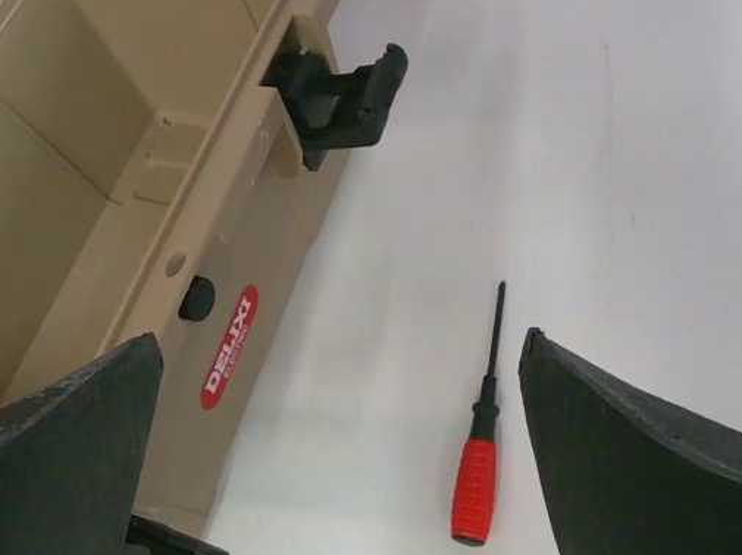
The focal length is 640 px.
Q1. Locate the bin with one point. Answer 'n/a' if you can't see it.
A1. (85, 176)

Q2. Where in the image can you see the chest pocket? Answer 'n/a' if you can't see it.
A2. n/a

